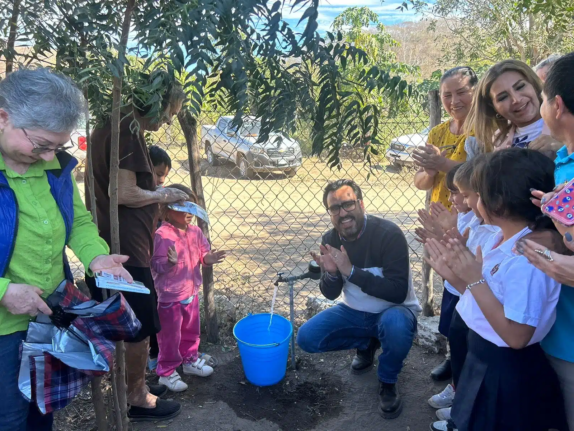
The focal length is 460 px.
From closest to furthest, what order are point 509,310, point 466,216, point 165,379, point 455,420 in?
point 509,310
point 455,420
point 466,216
point 165,379

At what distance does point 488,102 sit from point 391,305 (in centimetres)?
130

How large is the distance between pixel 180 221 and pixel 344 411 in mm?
1527

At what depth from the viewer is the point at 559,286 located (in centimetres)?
159

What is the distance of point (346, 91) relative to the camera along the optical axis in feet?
6.36

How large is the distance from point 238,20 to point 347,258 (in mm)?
1653

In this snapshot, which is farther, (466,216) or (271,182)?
(271,182)

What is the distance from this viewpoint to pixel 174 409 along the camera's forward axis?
271 centimetres

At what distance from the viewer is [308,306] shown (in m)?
3.83

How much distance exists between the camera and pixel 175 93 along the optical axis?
230 cm

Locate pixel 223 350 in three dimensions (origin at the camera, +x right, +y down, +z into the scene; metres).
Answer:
(-0.46, 0.98, 3.36)

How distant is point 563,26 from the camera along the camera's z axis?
13.0ft

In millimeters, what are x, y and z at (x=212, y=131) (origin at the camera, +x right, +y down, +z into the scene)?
(-793, -889, 4930)

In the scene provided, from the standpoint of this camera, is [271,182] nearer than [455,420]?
No

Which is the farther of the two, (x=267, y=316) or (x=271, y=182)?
(x=271, y=182)

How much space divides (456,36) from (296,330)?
10829mm

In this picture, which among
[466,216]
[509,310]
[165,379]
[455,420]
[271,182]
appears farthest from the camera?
[271,182]

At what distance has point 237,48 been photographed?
61.2 inches

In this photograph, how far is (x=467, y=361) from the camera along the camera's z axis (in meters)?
1.93

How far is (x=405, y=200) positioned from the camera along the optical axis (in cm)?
906

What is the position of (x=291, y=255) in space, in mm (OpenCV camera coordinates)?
(54, 481, 5617)

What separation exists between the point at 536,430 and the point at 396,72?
5216 millimetres

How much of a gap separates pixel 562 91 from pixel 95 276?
181cm
